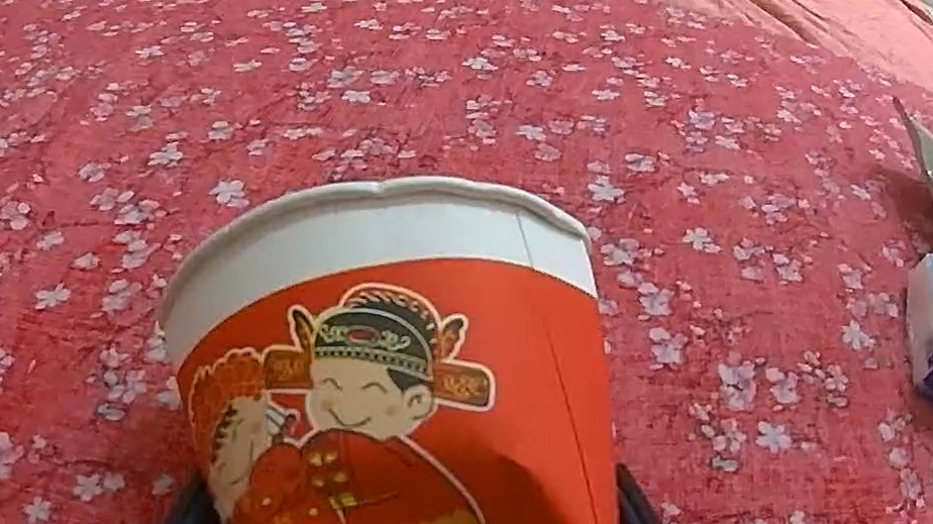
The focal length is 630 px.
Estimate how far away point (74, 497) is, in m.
0.118
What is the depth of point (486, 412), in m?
0.088
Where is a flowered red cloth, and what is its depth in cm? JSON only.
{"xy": [14, 174], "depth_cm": 18.5}
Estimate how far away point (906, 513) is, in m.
0.122
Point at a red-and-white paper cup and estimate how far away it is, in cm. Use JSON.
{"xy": [398, 436], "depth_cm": 8.5}
